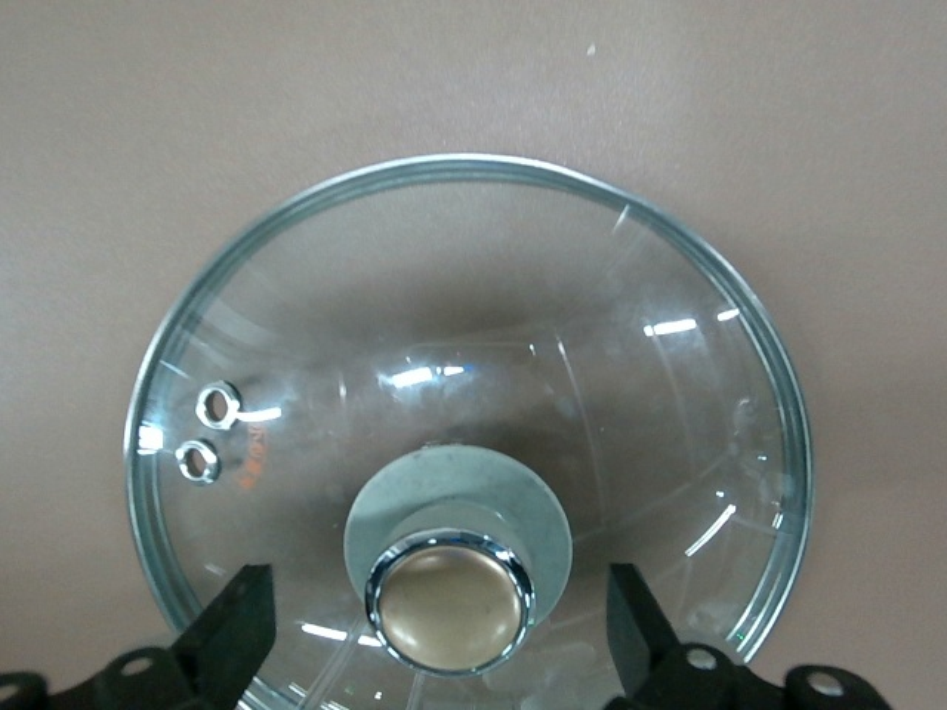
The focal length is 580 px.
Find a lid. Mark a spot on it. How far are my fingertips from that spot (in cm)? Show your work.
Where the fingertips would meet: pixel (442, 578), depth ≈ 16.4 cm
Lid: pixel (511, 309), depth ≈ 19.3 cm
Ahead = object depth − fingertip depth = 19.3 − 16.4 = 2.9 cm
Right of the fingertips ≈ 2.1 cm
Down from the fingertips ≈ -8.0 cm
Straight-line distance = √(ahead² + right² + down²) = √(2.9² + 2.1² + (-8.0)²) = 8.8 cm
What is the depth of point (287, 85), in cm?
18.0
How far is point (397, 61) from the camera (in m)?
0.178
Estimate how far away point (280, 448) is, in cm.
20.4
